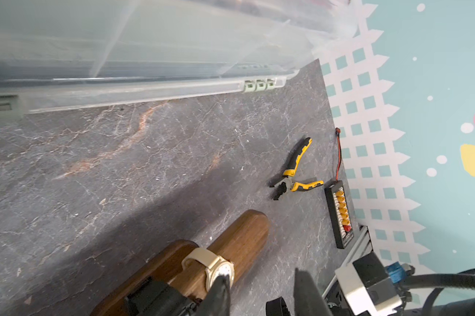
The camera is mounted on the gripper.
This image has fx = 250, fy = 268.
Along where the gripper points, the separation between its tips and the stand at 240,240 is 14 centimeters.
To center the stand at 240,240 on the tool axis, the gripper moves 2 centimeters left and 12 centimeters down.
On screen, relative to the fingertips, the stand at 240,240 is higher.
